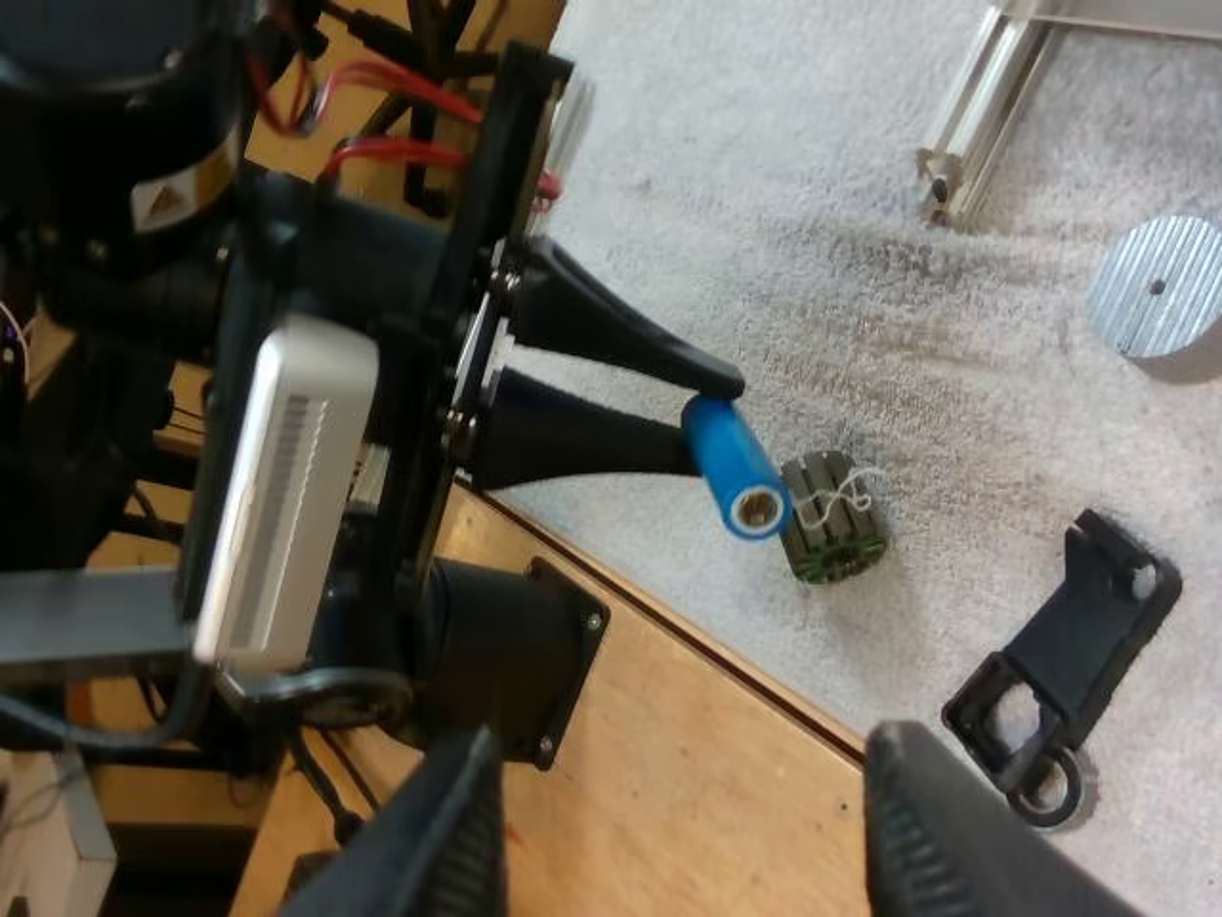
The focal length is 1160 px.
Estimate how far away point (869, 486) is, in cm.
49.1
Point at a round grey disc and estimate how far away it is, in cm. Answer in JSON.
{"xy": [1156, 295], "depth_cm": 38.5}
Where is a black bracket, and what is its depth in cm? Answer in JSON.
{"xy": [1079, 644], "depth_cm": 39.0}
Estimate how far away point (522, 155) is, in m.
0.318
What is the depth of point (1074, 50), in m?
0.467
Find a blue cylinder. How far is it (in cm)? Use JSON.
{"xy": [749, 488], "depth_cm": 29.5}
